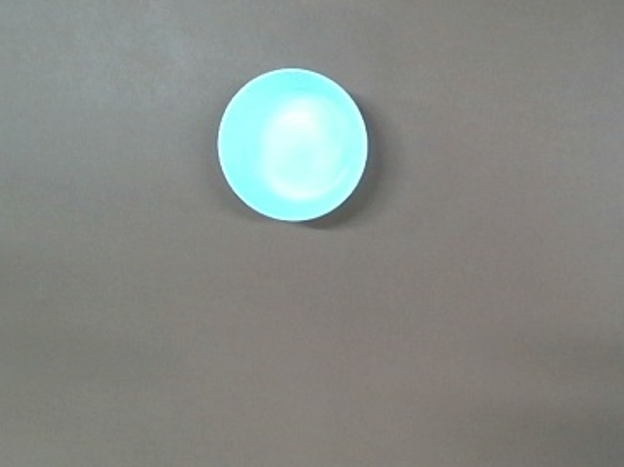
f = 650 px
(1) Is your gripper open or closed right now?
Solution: Can't tell, it's not in view
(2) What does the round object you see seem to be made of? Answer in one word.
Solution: Plastic
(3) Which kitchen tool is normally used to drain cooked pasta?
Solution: A colander
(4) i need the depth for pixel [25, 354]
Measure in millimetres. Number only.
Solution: 612
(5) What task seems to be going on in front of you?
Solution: No task is clearly under way, as there is just a light blue bowl sitting on a plain surface.
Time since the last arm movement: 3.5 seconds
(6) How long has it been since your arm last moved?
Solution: It has been 3.5 seconds since my arm last moved.
